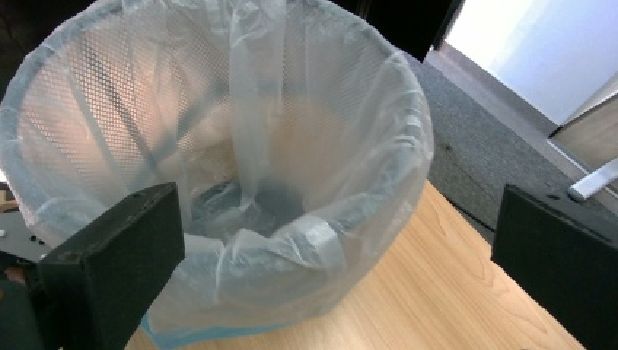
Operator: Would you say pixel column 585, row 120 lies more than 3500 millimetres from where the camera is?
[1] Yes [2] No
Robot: 2
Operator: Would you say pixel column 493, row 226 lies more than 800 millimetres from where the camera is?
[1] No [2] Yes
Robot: 2
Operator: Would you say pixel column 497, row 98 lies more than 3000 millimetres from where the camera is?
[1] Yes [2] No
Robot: 2
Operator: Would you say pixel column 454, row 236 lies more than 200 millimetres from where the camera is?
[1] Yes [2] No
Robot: 1
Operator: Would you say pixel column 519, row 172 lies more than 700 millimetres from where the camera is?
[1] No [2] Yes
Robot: 2
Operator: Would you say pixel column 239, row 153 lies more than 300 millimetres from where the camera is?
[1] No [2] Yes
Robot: 2
